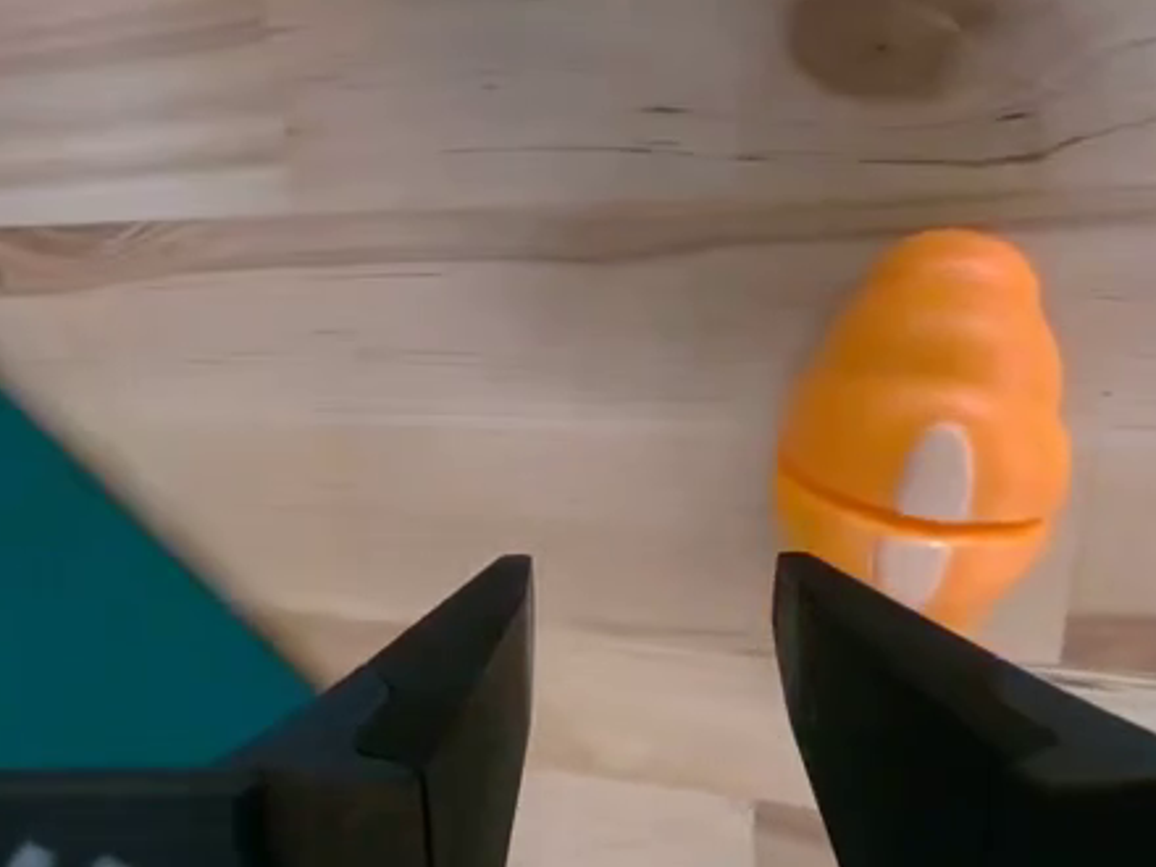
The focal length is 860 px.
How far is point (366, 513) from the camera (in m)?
0.19
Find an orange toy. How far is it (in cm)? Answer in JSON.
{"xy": [920, 484], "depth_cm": 11.9}
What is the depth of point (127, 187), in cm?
17.4
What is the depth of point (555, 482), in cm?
17.3
